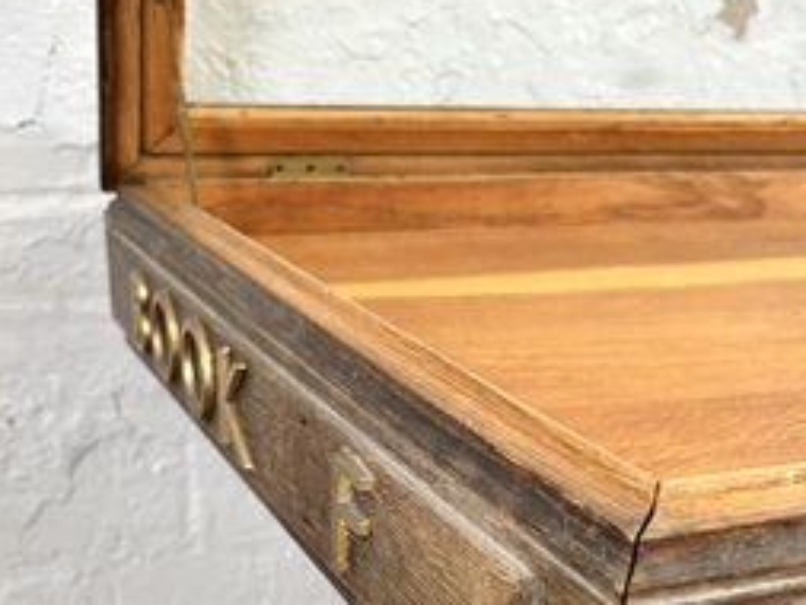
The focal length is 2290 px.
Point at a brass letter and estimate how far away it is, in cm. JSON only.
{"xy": [348, 504], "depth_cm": 87.0}
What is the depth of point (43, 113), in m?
1.303
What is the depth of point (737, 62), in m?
1.251
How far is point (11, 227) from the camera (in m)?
1.333
